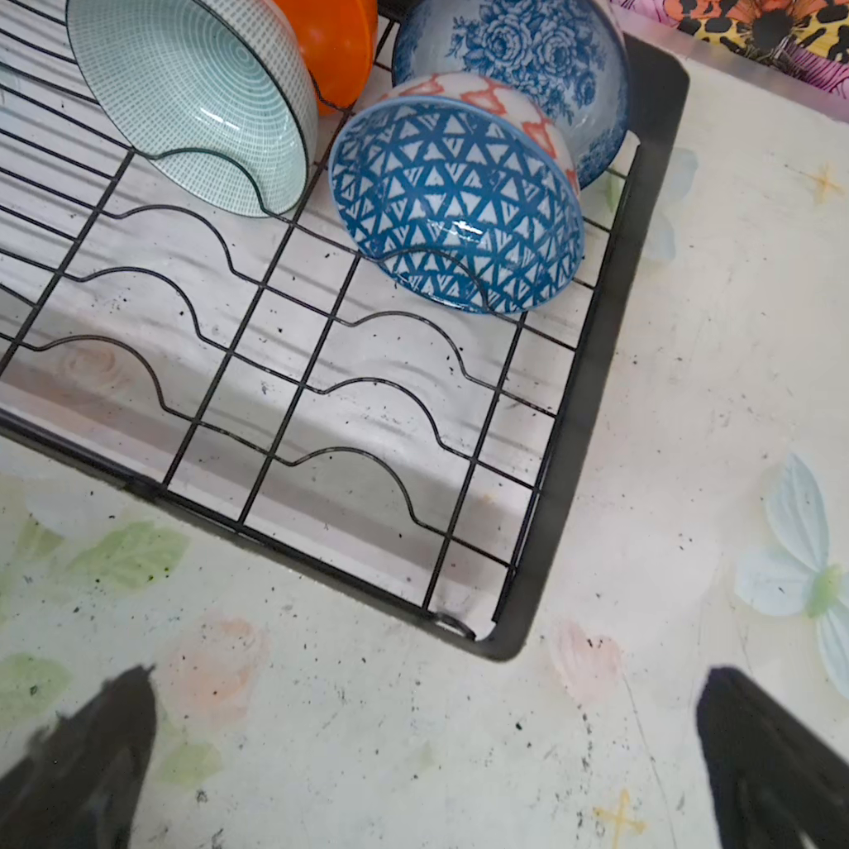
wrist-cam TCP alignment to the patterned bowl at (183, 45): Left: 4.4 in, up: 4.1 in
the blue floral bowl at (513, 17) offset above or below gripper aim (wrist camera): Up: 4.6 in
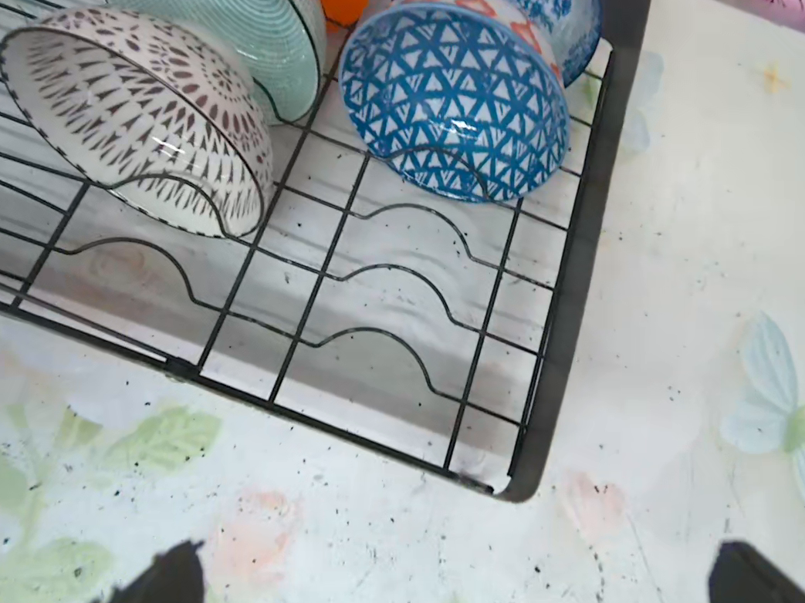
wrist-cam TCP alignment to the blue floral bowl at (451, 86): Left: 0.0 in, up: 1.8 in
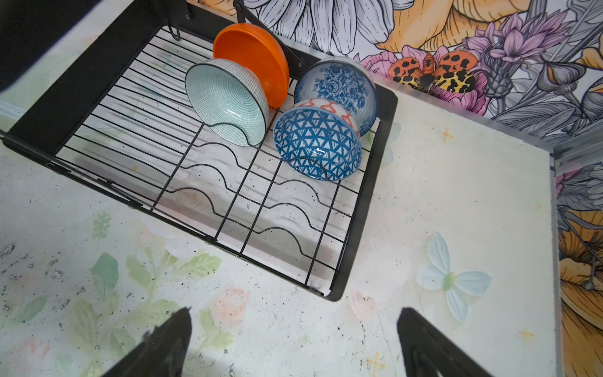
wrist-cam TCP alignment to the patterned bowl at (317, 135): Right: 1.4 in, up: 1.0 in
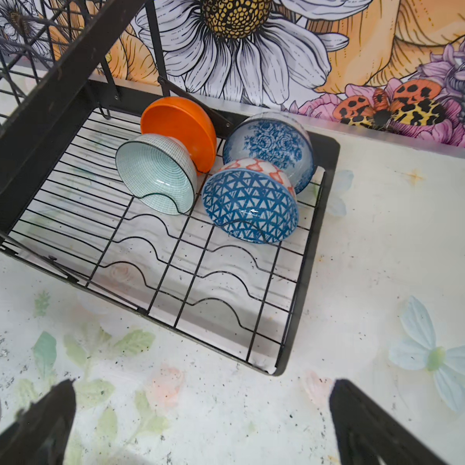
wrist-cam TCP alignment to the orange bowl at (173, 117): Left: 1.4 in, up: 3.0 in
